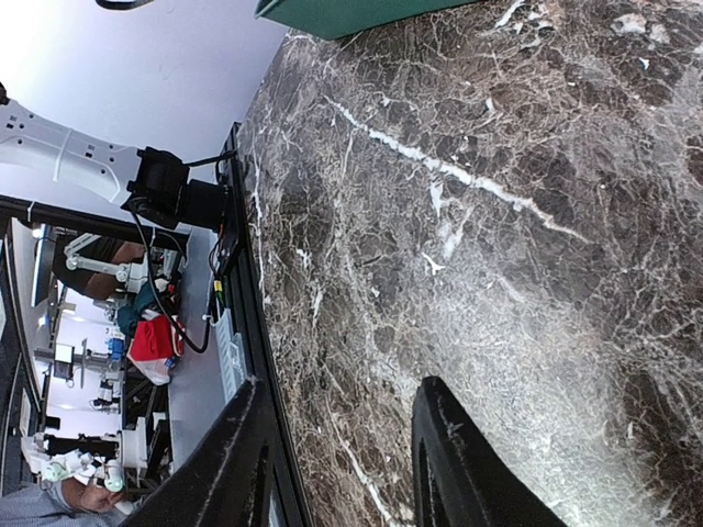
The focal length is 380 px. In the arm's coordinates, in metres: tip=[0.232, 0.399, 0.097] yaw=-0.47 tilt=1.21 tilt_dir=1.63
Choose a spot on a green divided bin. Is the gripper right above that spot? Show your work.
Green divided bin: pixel (325, 19)
Going straight down, the gripper lands at: (527, 386)
Error right in the image ≈ -0.096 m
Error up in the image ≈ 0.295 m
Image right, in the arm's axes = (cos(yaw), sin(yaw)) = (cos(-0.47), sin(-0.47)) = (0.892, -0.453)
Image up, in the arm's axes = (-sin(yaw), cos(yaw)) = (0.453, 0.892)
Move = error right · image right + error up · image up = -0.096 · (0.892, -0.453) + 0.295 · (0.453, 0.892) = (0.048, 0.307) m
Target = tip + move = (0.232, 0.399) + (0.048, 0.307) = (0.280, 0.706) m
Distance to move = √(0.048² + 0.307²) = 0.311 m
Lined up (within 0.02 m)? 0.311 ≥ 0.02, so no
